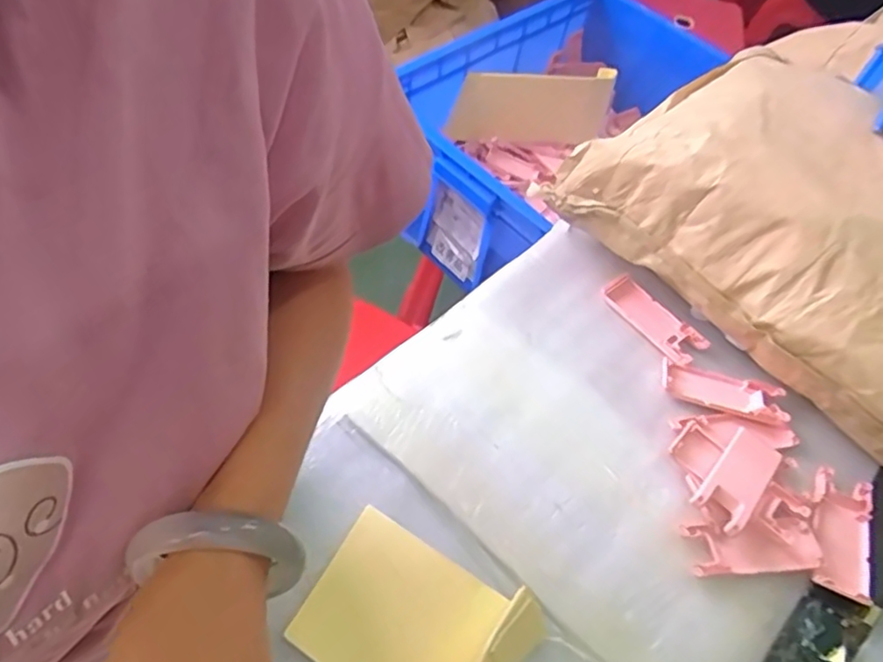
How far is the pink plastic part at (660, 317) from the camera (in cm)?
62.3
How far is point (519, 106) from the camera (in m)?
1.068
